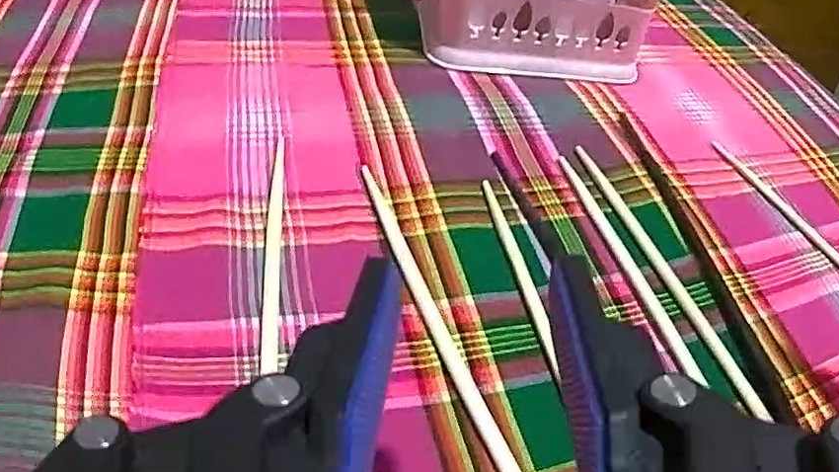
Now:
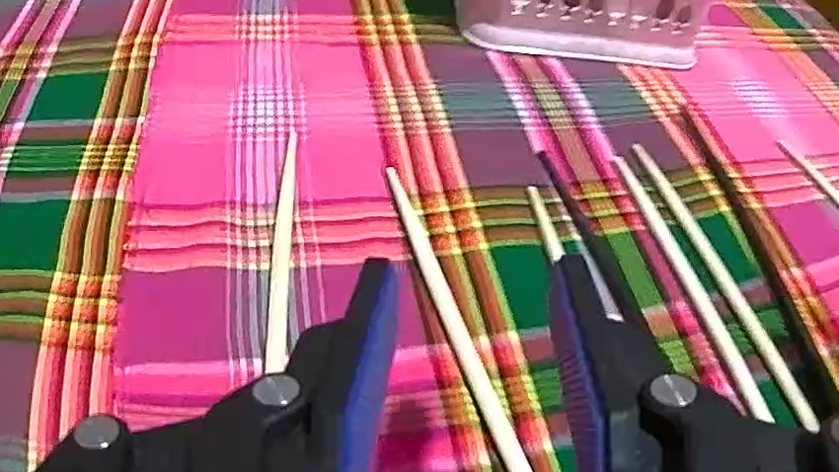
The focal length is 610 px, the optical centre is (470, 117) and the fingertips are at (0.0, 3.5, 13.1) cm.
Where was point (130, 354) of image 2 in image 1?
[147, 316]
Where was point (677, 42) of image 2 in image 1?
[618, 60]
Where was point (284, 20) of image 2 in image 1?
[270, 45]
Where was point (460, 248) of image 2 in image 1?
[424, 230]
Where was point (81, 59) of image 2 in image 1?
[92, 77]
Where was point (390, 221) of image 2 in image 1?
[365, 209]
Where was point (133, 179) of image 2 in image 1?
[145, 176]
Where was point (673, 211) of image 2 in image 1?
[610, 201]
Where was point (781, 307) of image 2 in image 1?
[708, 281]
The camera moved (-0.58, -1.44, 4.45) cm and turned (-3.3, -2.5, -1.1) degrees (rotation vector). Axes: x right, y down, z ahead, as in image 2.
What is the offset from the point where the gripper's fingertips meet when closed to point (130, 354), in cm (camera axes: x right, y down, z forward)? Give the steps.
In image 1: (147, 316)
Lens distortion: too large to triangulate
Estimated depth ≈ 16.0 cm
Right of the camera ≈ -10.7 cm
Down from the camera ≈ 7.5 cm
Offset = (right, down, depth) - fingertips = (-10.7, 7.5, 16.0) - (0.0, 3.5, 13.1) = (-10.7, 4.0, 2.9) cm
Is that point where the fingertips would close? no
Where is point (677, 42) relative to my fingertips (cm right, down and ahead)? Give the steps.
In image 1: (618, 60)
Lens distortion: too large to triangulate
Estimated depth ≈ 34.5 cm
Right of the camera ≈ 12.3 cm
Down from the camera ≈ -4.4 cm
Offset = (right, down, depth) - fingertips = (12.3, -4.4, 34.5) - (0.0, 3.5, 13.1) = (12.3, -7.9, 21.4) cm
Is that point where the fingertips would close? no
